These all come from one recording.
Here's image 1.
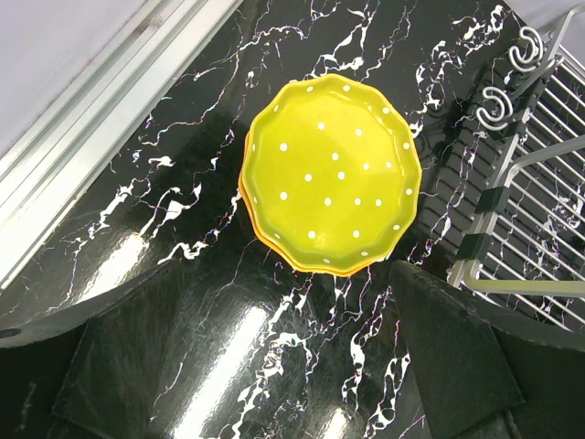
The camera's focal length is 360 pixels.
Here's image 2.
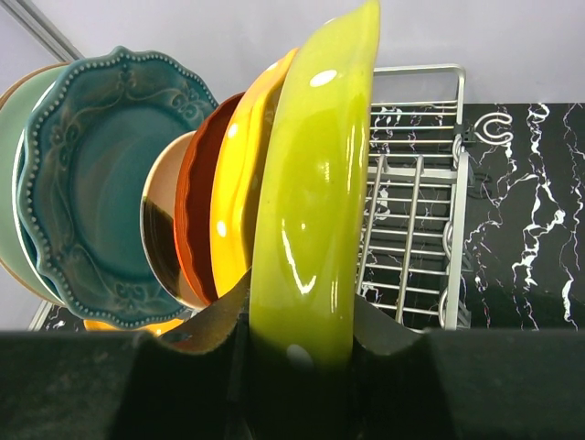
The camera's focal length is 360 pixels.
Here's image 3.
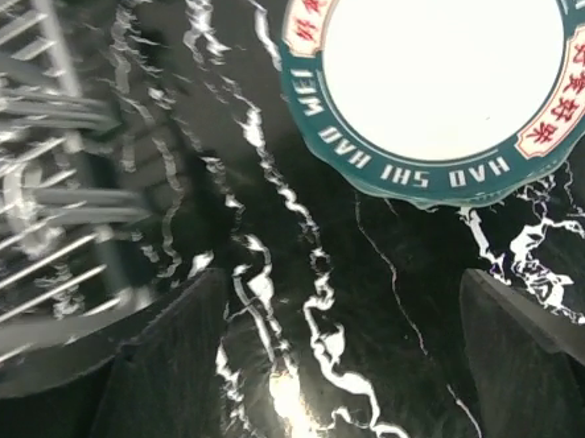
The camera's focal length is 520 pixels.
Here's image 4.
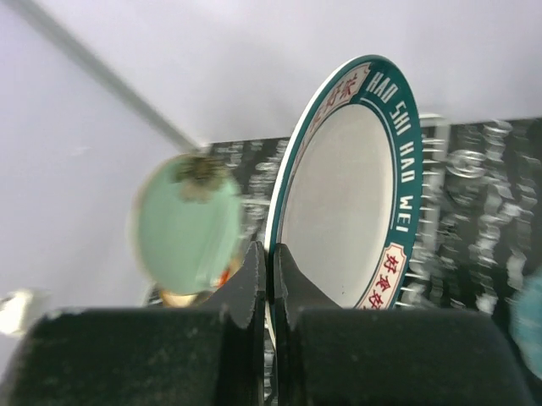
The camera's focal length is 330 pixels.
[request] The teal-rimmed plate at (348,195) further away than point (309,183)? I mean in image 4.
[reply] Yes.
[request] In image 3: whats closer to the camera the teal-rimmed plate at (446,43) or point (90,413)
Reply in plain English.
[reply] For the teal-rimmed plate at (446,43) versus point (90,413), closer to the camera is point (90,413).
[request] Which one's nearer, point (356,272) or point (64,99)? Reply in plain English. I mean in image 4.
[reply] Of point (356,272) and point (64,99), nearest the camera position is point (356,272).
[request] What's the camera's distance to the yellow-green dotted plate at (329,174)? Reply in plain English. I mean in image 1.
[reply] The estimated depth of the yellow-green dotted plate at (329,174) from the camera is 36.7 cm.
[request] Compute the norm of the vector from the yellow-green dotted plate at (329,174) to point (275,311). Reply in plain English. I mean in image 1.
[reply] The distance separating the yellow-green dotted plate at (329,174) and point (275,311) is roughly 15.1 cm.
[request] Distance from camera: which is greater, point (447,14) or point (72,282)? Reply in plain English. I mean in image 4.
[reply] Between point (447,14) and point (72,282), the more distant from the lens is point (72,282).
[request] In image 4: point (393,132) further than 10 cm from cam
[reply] Yes.
